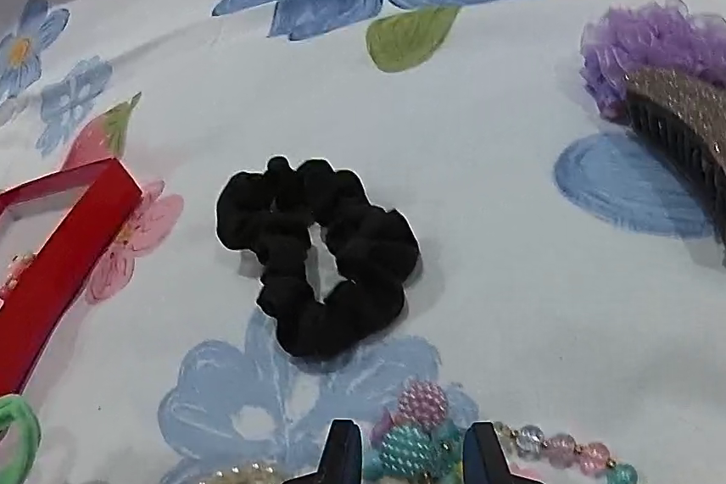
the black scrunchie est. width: 48 millimetres
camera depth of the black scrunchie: 187 millimetres
